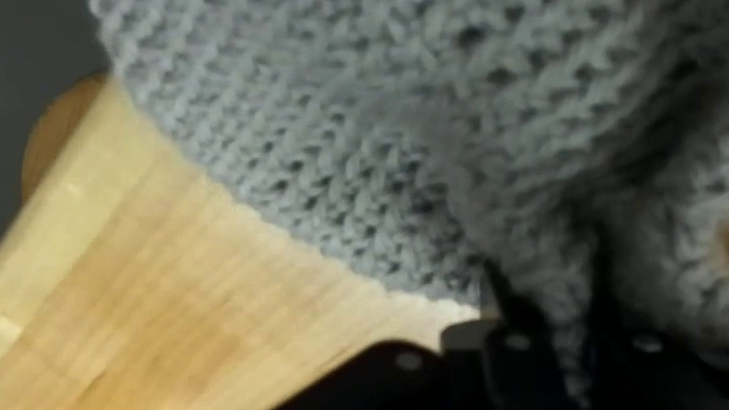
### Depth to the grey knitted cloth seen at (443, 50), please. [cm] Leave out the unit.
14.4

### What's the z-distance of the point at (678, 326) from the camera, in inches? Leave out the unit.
5.4

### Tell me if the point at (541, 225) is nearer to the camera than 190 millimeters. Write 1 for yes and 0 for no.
1

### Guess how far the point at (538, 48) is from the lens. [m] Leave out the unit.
0.138

